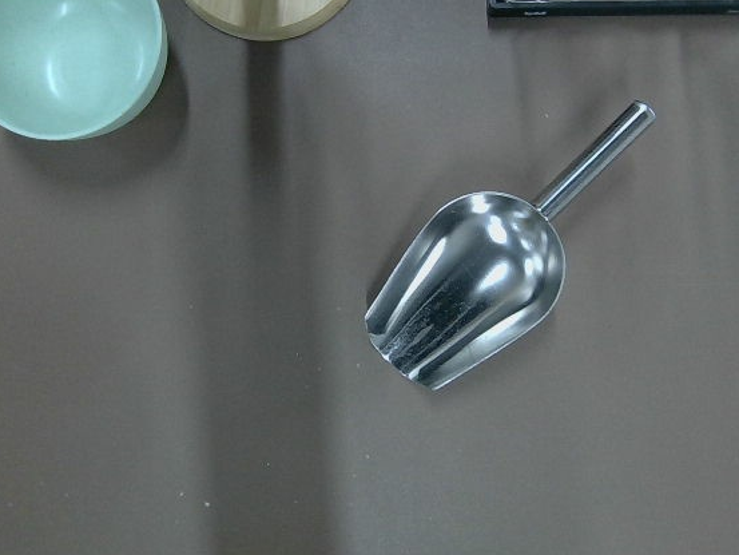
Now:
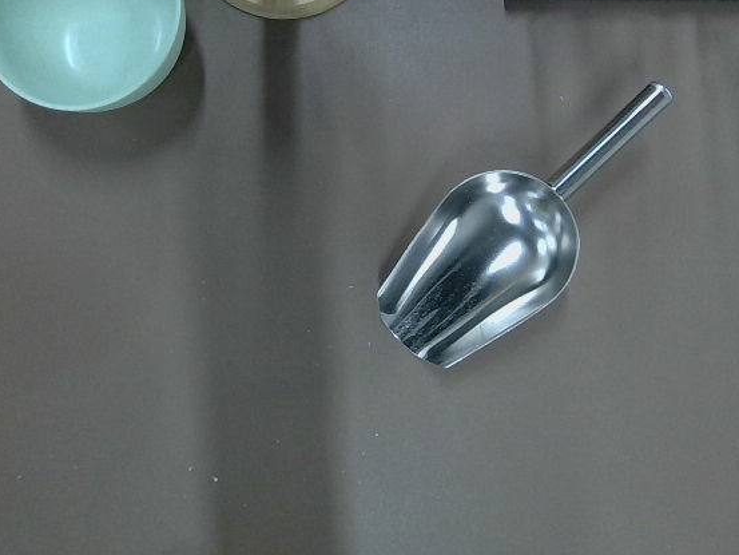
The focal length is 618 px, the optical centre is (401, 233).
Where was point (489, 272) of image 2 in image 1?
[477, 291]
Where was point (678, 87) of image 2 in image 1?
[663, 102]
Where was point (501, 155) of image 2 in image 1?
[487, 175]
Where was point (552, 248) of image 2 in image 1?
[539, 268]
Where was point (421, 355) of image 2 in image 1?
[411, 376]
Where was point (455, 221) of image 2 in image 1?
[442, 241]
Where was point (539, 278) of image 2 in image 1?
[526, 298]
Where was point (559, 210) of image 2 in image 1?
[545, 230]
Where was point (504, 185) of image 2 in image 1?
[489, 205]
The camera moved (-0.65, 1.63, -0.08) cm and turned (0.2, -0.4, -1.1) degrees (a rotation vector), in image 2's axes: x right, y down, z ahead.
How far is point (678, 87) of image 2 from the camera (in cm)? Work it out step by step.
Match in image 1: (663, 102)
Lens distortion: small
Corrected for the turn = (663, 102) rotated by (-0.2, 0.4, 1.1) degrees = (670, 109)
Disparity in y = 109 - 87 = 22 px
Pixels from centre = 109 - 233 = -124 px
Depth = (focal length * move down - pixels from centre * move ahead) / disparity = (618 * 1.63 - (-124) * (-0.08)) / 22 = (1007.34 - 9.92) / 22 = 997.42 / 22 = 45.3 cm
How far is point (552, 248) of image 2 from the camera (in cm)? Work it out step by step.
Match in image 1: (539, 268)
Lens distortion: small
Corrected for the turn = (539, 268) rotated by (-0.2, 0.4, 1.1) degrees = (543, 273)
Disparity in y = 273 - 248 = 25 px
Pixels from centre = 273 - 233 = 40 px
Depth = (focal length * move down - pixels from centre * move ahead) / disparity = (618 * 1.63 - 40 * (-0.08)) / 25 = (1007.34 - (-3.2)) / 25 = 1010.54 / 25 = 40.4 cm
